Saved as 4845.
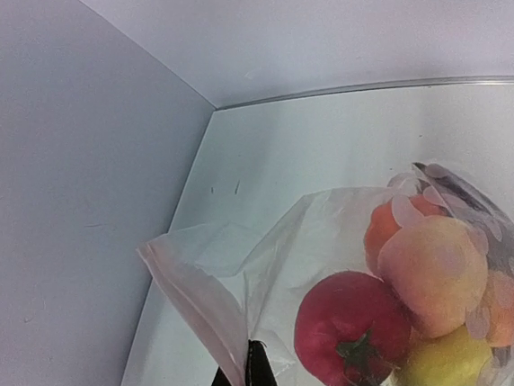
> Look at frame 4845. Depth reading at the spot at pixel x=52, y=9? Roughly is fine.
408 millimeters
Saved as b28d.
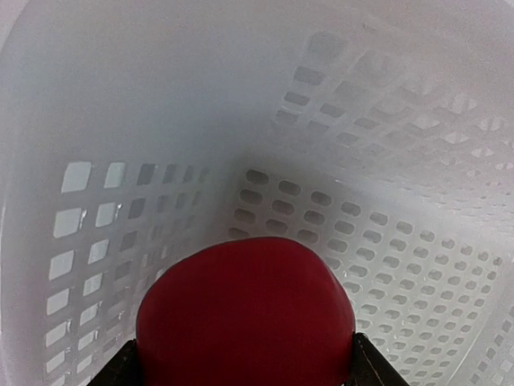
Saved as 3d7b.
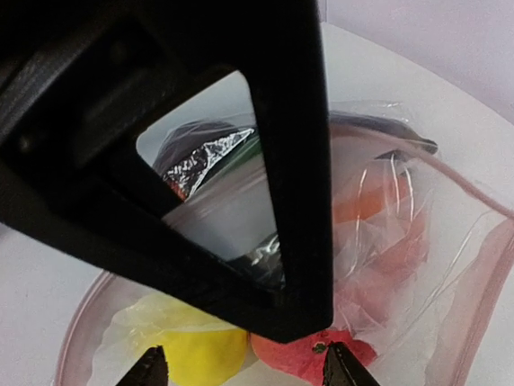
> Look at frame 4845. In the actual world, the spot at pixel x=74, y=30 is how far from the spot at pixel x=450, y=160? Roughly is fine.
650 millimeters
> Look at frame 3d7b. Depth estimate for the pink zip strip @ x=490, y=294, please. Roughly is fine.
188 millimeters
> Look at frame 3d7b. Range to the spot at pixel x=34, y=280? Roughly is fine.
233 millimeters
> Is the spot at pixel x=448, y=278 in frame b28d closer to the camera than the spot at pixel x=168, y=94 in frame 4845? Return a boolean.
true
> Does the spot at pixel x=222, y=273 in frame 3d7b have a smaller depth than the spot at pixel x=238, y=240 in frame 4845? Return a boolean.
true
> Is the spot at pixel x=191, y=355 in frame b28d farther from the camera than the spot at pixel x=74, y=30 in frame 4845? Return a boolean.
false
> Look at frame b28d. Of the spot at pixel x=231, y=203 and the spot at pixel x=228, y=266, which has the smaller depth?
the spot at pixel x=228, y=266
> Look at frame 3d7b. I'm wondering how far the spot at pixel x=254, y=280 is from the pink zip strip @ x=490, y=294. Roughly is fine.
230 millimeters
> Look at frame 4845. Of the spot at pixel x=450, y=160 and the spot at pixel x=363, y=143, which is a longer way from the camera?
the spot at pixel x=363, y=143
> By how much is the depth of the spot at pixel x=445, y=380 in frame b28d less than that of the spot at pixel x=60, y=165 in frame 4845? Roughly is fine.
300 millimeters
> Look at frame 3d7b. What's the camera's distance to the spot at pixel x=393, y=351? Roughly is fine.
176 millimeters
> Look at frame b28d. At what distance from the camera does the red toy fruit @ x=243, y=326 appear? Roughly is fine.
80 millimeters
